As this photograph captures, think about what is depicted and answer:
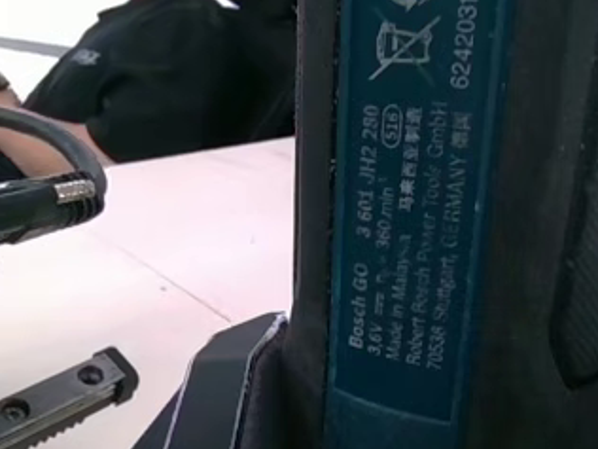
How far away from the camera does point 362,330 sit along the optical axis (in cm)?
6.8

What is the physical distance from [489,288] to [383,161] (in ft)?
0.046

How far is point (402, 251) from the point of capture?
0.064 m

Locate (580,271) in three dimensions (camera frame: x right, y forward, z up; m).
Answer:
(0.025, 0.063, -0.004)

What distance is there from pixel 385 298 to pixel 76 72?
3.158 ft

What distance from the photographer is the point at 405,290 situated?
2.54 inches

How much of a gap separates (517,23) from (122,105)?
914mm

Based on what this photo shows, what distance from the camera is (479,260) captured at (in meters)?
0.062

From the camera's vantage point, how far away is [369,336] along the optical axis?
0.221 feet

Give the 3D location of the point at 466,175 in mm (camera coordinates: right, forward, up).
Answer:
(14, 61, 4)

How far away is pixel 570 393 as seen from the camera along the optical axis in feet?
0.220

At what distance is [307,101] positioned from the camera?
0.068m

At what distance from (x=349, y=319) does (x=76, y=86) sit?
3.119 feet

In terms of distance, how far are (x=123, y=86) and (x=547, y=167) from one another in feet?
3.033

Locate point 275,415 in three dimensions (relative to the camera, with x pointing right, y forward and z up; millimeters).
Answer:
(-2, 77, -20)

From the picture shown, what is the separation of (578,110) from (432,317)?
0.069 ft

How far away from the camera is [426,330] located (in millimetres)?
65

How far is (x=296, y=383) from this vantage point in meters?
0.077
